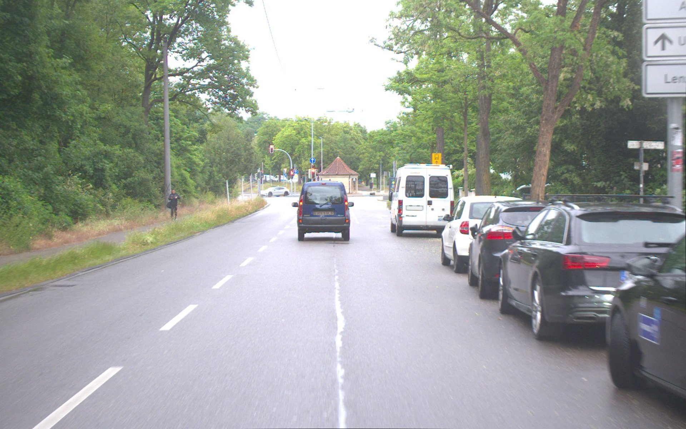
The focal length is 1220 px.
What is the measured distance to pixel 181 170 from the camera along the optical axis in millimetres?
75780

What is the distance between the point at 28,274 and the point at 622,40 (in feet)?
74.3

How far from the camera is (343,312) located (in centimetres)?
1557

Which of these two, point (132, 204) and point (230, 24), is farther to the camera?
point (230, 24)

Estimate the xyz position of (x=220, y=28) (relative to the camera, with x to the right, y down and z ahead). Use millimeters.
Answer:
(-7379, -11064, 75007)

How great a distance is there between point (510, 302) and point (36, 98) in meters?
33.4

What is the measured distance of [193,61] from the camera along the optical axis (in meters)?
78.5

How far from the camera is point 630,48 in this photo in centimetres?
3882

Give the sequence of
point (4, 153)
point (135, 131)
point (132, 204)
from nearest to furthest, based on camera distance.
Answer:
point (4, 153) → point (132, 204) → point (135, 131)

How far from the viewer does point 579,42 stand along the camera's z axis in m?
28.8

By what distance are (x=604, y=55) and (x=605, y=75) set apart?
1.66 metres

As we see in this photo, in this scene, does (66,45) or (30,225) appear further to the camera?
(66,45)

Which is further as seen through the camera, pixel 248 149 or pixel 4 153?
pixel 248 149

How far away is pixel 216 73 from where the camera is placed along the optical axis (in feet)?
255

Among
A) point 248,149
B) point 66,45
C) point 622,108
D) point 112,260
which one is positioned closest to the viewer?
point 112,260

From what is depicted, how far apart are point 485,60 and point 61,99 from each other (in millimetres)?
15803

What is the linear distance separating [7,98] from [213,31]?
1195 inches

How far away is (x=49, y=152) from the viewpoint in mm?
55158

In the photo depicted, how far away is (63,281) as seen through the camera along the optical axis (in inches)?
860

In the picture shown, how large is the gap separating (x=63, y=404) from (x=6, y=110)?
3671 centimetres

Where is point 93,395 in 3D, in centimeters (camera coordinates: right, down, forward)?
(-186, 138, 919)

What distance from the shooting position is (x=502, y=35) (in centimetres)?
3878

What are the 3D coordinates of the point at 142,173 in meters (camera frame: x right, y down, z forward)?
(-11.53, -2.09, 71.11)
